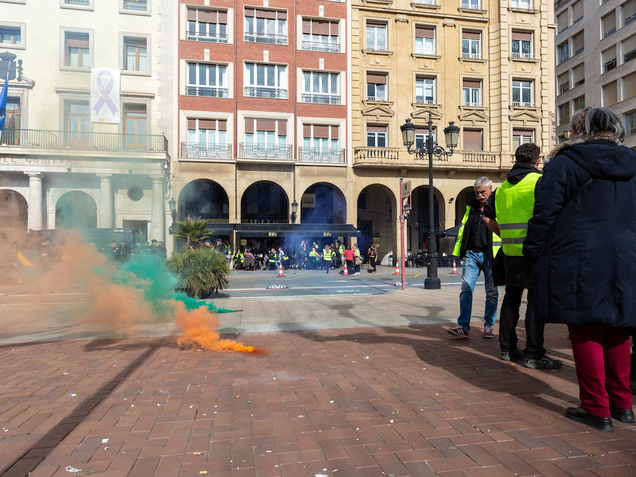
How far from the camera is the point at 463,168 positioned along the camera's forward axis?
27703 millimetres

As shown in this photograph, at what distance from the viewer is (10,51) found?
26.4 ft

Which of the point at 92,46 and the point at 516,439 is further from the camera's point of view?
the point at 92,46

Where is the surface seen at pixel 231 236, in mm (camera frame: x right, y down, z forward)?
(-4987, -90, 25436)

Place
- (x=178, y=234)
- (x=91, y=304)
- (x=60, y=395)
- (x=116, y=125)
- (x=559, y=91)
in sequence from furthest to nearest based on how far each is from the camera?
(x=559, y=91)
(x=178, y=234)
(x=116, y=125)
(x=91, y=304)
(x=60, y=395)

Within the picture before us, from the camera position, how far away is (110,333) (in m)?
6.18

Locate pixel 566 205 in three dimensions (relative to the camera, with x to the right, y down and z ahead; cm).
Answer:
(152, -20, 268)

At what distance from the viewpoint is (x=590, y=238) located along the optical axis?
2564 mm

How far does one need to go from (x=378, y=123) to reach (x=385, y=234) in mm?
7425

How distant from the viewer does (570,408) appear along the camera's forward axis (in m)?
2.87

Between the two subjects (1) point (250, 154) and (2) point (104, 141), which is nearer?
(2) point (104, 141)

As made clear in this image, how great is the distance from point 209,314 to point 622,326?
17.7 ft

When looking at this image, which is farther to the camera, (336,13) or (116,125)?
(336,13)

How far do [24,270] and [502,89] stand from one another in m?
27.7

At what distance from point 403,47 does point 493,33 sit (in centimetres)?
618

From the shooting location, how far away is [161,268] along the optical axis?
25.4 feet

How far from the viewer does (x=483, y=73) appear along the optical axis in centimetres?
2895

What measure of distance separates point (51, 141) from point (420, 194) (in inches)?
986

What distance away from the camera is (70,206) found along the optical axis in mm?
9682

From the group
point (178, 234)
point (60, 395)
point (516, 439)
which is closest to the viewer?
point (516, 439)

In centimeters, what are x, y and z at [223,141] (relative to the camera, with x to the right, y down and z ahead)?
(-545, -560, 2554)

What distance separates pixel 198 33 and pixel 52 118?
20.5 m

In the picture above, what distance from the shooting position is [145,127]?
33.6ft
